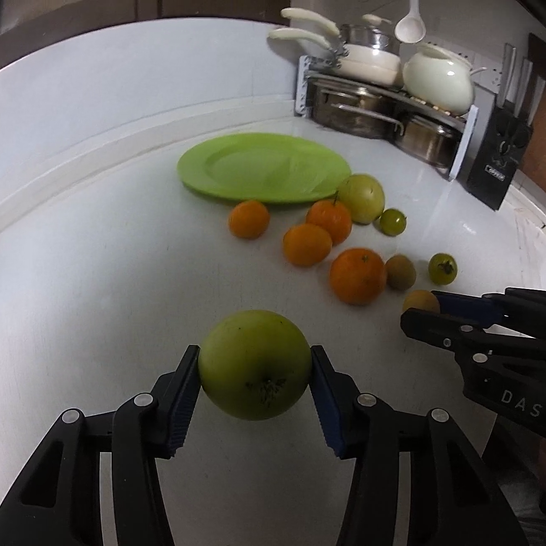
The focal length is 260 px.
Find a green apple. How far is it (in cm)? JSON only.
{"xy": [256, 357], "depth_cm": 9.0}
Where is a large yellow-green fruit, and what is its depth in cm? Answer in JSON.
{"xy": [361, 192], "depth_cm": 21.8}
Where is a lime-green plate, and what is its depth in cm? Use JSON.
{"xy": [268, 167], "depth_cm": 31.3}
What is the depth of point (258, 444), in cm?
12.1
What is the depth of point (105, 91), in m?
0.261
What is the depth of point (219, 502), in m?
0.098
